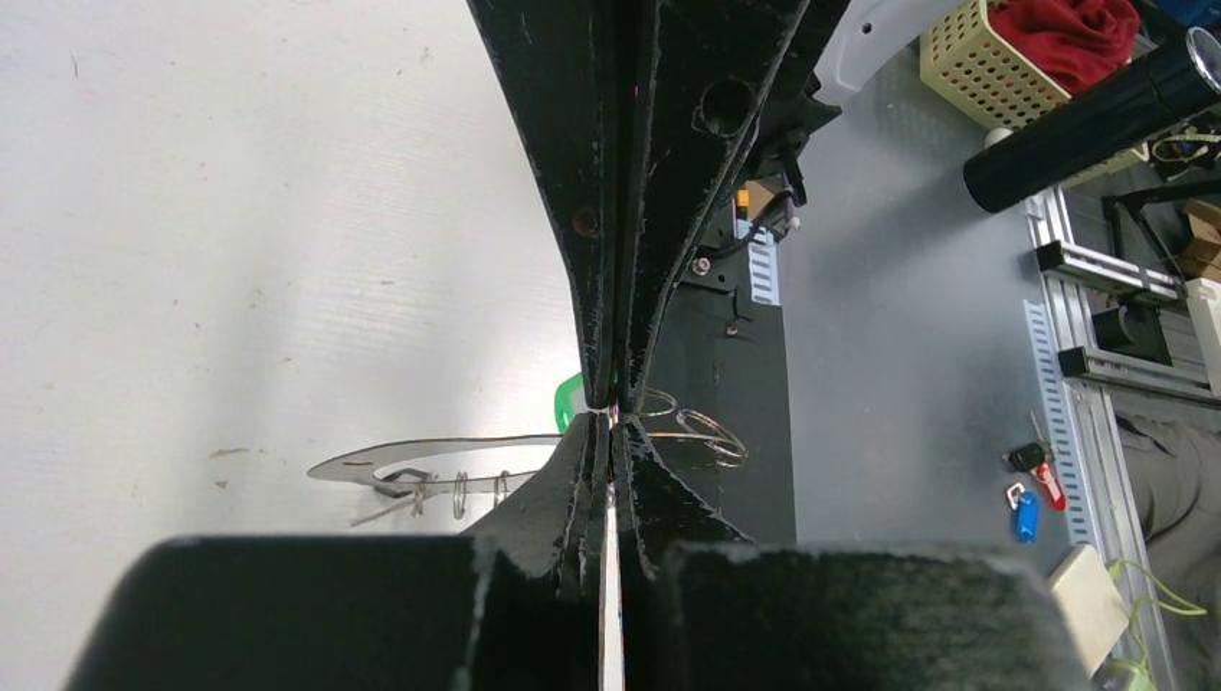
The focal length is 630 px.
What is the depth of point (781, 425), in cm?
47.9
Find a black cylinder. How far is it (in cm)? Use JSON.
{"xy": [1168, 85], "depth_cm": 52.3}
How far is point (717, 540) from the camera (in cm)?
7.4
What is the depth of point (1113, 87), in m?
0.56
